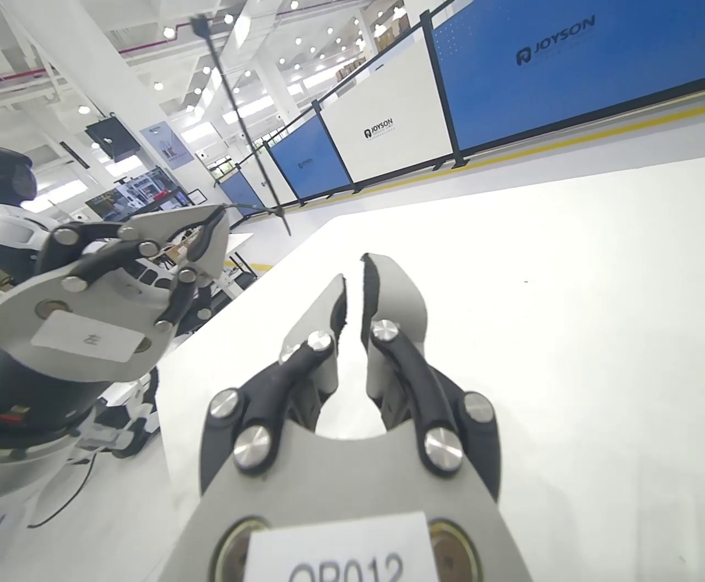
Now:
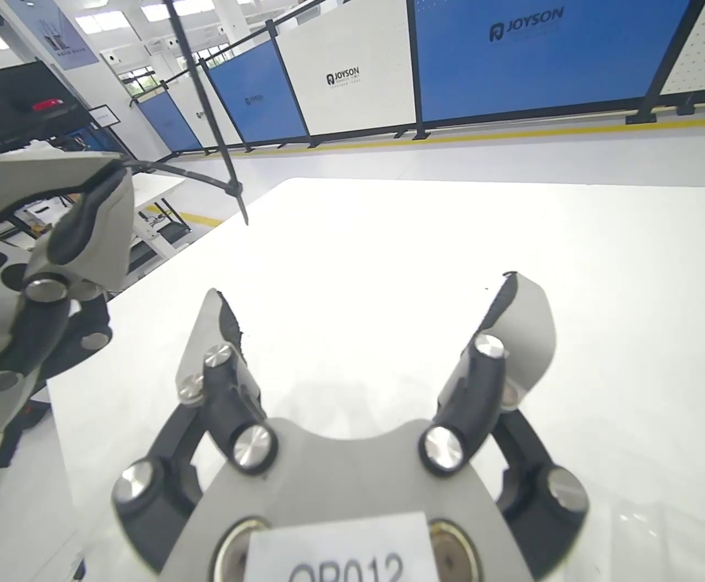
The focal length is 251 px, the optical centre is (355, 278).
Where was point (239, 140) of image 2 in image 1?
[294, 197]
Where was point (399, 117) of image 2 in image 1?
[435, 151]
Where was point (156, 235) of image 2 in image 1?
[231, 282]
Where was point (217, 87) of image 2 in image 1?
[276, 160]
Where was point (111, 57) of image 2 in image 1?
[202, 154]
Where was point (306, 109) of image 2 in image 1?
[348, 162]
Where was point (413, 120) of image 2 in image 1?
[450, 151]
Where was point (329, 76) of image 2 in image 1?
[366, 131]
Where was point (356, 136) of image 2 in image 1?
[396, 175]
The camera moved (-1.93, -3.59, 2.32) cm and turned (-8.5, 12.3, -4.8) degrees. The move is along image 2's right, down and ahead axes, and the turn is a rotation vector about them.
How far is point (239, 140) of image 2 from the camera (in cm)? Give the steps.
Same point in image 1: (294, 197)
Lens distortion: small
Corrected for the turn = (294, 197) rotated by (8.5, -12.3, 4.8) degrees = (236, 136)
Parallax in y = 136 - 140 = -4 px, too small to triangulate
Depth by eye: about 343.7 cm
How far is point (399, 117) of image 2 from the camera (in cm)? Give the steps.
Same point in image 1: (435, 151)
Lens distortion: small
Corrected for the turn = (435, 151) rotated by (8.5, -12.3, 4.8) degrees = (395, 114)
Parallax in x = 395 - 399 = -4 px, too small to triangulate
Depth by eye: about 227.6 cm
